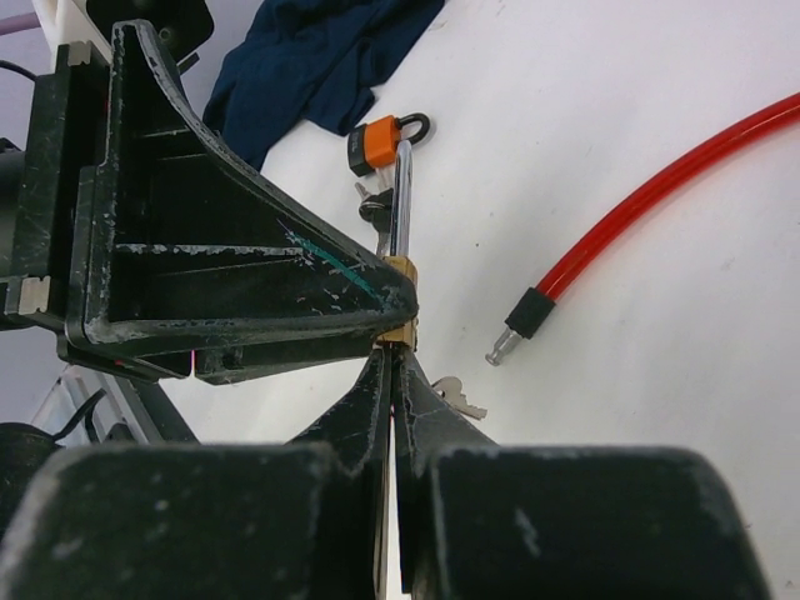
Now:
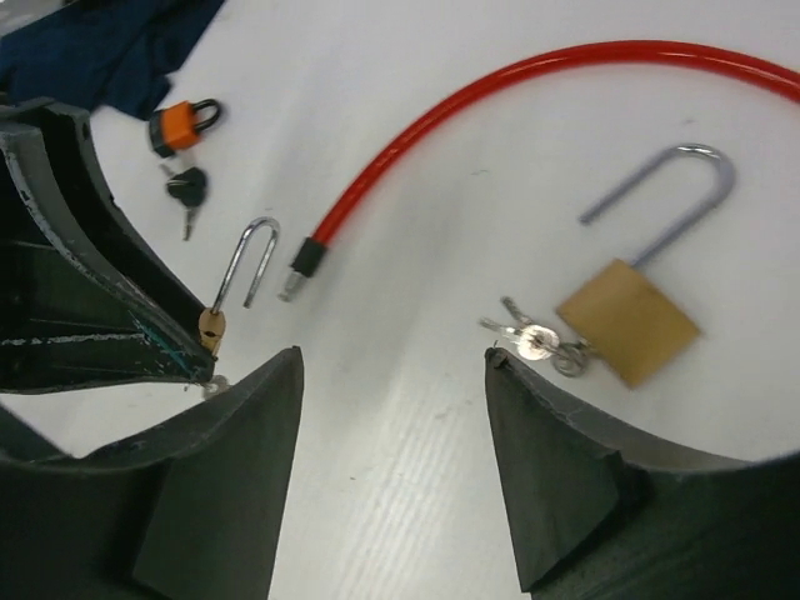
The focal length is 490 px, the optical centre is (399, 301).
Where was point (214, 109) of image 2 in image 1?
[421, 124]
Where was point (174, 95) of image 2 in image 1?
[378, 109]
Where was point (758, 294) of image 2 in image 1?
out of view
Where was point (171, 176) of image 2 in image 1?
[366, 197]
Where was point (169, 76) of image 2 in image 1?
[374, 90]
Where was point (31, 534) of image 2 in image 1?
on the gripper
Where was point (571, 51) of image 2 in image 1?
out of view
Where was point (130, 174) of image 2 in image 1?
[324, 191]
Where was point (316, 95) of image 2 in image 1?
[549, 110]
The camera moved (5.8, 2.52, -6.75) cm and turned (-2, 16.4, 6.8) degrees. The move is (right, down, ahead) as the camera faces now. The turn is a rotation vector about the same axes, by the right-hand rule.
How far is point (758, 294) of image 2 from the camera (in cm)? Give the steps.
Match in image 1: out of view, so can't triangulate
Depth by eye ~ 24.4 cm
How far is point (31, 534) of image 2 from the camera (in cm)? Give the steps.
Match in image 1: it moves with the camera, so can't triangulate
Depth by eye ~ 4.3 cm
